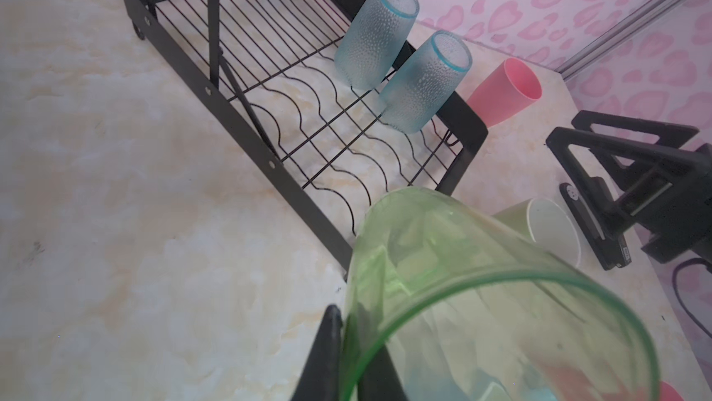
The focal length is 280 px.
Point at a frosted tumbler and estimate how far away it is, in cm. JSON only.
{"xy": [375, 38], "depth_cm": 34.0}
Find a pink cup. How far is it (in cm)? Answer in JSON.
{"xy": [510, 88], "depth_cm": 42.7}
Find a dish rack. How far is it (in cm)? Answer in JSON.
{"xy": [255, 65], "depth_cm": 35.8}
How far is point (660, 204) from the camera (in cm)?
17.3
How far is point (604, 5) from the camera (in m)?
0.622
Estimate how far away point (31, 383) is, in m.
0.199
